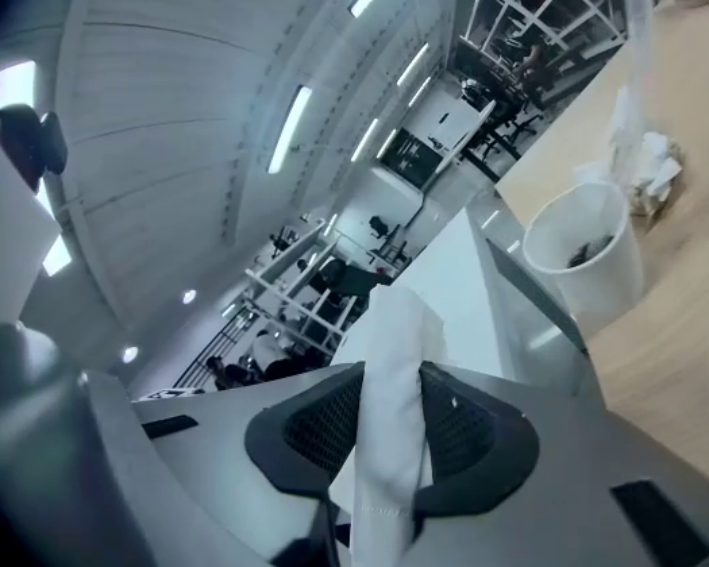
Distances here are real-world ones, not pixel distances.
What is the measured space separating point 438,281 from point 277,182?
3907mm

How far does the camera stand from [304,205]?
16.008ft

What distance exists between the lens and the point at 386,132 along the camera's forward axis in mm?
4572

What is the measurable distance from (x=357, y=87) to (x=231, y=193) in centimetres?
281.0

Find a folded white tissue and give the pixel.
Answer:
[397, 328]

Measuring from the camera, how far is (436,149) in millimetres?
4437

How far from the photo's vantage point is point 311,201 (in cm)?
503.2

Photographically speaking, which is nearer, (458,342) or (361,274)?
(458,342)

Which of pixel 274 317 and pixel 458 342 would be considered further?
pixel 274 317

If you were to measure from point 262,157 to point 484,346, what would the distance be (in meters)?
3.409

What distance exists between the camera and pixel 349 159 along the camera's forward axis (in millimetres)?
4937

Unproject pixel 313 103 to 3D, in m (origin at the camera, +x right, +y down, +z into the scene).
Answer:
(-0.752, -2.759, 2.543)

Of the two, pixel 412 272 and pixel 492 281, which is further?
pixel 412 272

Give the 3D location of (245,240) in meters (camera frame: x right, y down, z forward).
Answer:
(-2.112, -0.776, 3.755)

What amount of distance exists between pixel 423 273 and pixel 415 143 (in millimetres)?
5586

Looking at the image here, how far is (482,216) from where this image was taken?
6.431 feet

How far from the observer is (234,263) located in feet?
12.931

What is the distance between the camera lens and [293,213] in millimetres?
4377
